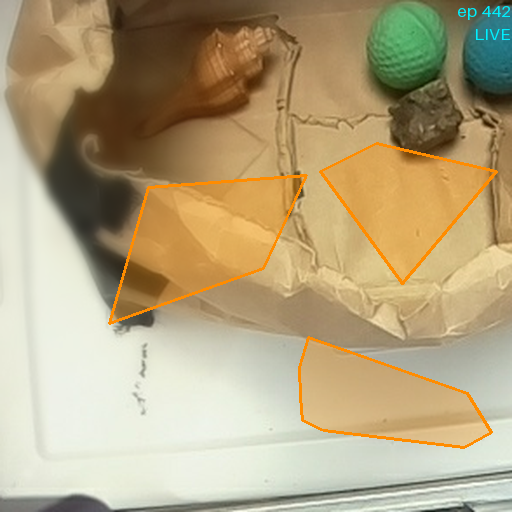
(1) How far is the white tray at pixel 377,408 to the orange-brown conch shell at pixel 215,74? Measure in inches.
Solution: 7.3
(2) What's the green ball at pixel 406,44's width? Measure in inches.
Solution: 1.6
